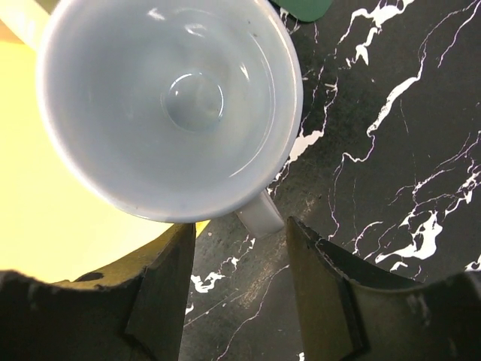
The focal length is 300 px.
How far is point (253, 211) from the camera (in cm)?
12.2
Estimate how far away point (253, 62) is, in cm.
10.7
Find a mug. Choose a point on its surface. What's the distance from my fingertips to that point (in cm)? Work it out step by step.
Where the fingertips would meet: pixel (239, 222), depth ~ 14.9 cm
Mug: pixel (132, 124), depth ~ 11.7 cm
Ahead = object depth - fingertip depth = 11.7 - 14.9 = -3.2 cm
Right of the fingertips ~ -4.2 cm
Down from the fingertips ~ -4.3 cm
Distance = sqrt(ahead**2 + right**2 + down**2) = sqrt((-3.2)**2 + (-4.2)**2 + (-4.3)**2) = 6.8 cm
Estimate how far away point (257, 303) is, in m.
0.230
